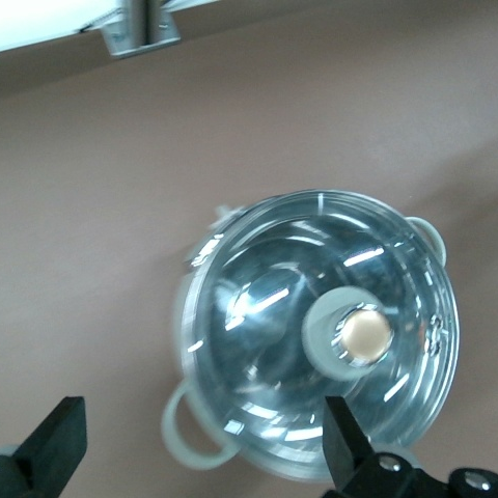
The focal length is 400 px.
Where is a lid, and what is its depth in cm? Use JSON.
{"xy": [310, 332], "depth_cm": 30.7}
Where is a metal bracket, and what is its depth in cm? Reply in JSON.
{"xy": [140, 27], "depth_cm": 45.2}
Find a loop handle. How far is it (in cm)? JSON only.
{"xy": [191, 436], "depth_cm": 43.7}
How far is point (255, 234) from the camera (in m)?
0.349
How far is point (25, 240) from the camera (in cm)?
42.6
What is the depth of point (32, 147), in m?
0.439
